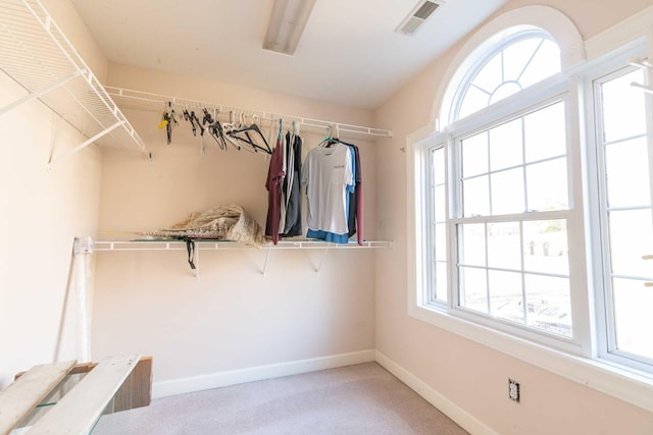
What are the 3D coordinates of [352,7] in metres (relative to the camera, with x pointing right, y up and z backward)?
(0.16, 1.26, -1.74)

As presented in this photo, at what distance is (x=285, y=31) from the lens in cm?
191

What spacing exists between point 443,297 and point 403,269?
0.42 metres

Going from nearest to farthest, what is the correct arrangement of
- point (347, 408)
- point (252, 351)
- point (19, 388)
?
1. point (19, 388)
2. point (347, 408)
3. point (252, 351)

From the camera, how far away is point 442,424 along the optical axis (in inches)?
76.0

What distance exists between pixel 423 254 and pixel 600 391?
1.32 meters

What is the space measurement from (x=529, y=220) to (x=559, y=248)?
211 millimetres

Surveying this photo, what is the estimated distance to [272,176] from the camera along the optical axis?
7.23ft

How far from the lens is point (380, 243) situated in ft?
9.43

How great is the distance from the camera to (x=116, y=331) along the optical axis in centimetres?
218

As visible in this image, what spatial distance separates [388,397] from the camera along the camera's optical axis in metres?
2.25

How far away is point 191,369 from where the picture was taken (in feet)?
7.70

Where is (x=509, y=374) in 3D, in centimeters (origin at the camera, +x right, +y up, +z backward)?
(103, -88, -163)

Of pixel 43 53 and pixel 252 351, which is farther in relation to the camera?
pixel 252 351

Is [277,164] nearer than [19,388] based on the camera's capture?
No

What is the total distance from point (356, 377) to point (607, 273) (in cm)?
199

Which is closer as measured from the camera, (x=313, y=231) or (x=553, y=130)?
(x=553, y=130)

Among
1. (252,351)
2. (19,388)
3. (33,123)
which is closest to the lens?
(19,388)

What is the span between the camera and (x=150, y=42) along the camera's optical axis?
2045mm

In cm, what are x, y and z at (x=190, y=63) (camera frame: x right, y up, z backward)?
(-108, 122, -229)

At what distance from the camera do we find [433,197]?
2428 millimetres

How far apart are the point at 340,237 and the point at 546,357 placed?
1.44 metres

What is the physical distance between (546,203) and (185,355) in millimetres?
2716
